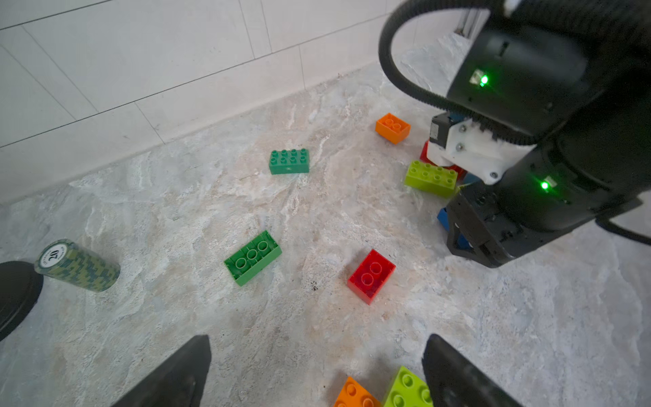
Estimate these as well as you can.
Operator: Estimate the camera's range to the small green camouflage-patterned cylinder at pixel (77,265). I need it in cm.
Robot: 25.6 centimeters.
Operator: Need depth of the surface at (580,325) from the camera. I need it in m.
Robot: 0.219 meters.
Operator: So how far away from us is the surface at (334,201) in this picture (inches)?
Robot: 13.0 inches.
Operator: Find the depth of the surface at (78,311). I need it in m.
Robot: 0.283 meters.
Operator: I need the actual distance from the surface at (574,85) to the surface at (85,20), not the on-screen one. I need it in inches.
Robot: 21.5 inches.
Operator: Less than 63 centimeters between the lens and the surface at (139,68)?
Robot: Yep.
